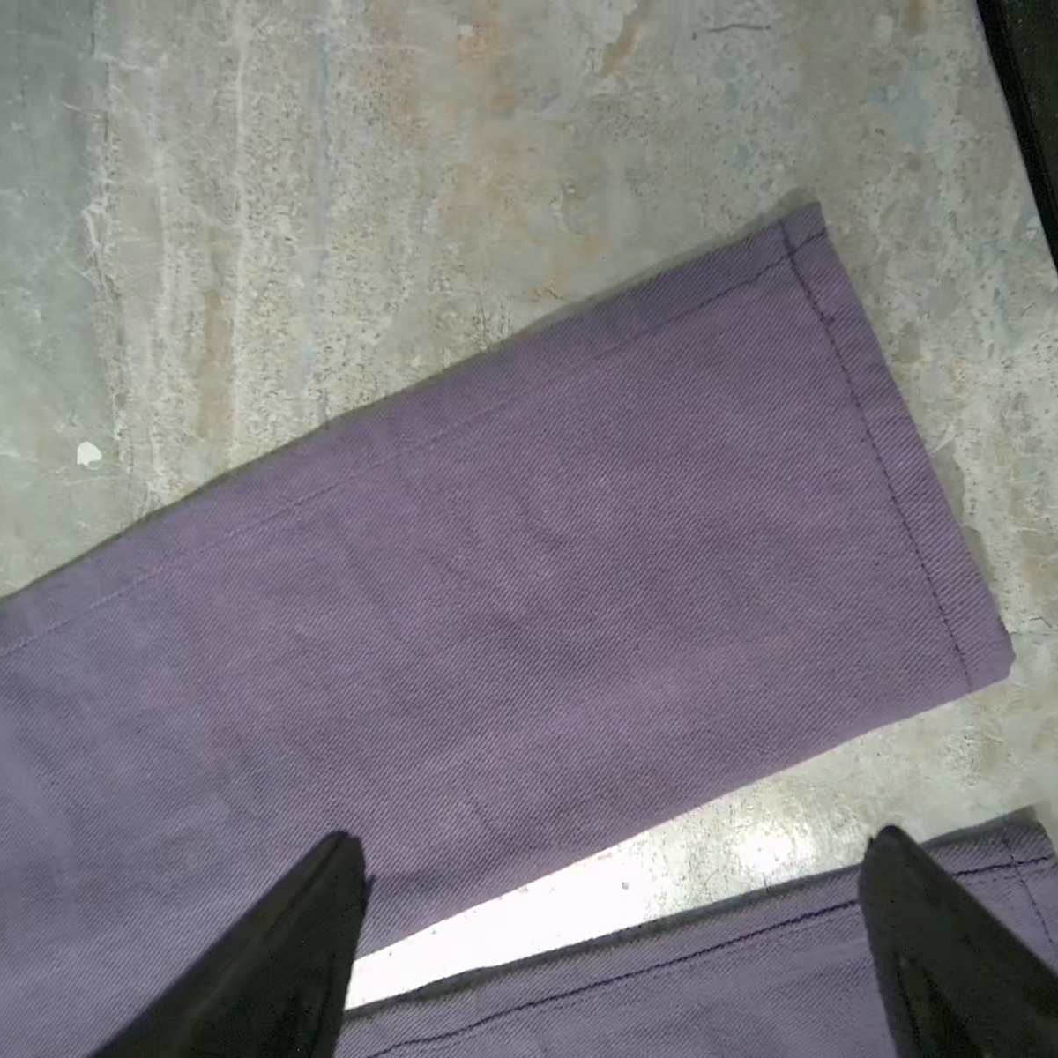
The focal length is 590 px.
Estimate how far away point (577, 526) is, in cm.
19.4
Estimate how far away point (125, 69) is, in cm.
18.7
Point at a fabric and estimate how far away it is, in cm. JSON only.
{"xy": [605, 575], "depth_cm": 19.5}
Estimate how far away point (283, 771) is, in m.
0.203
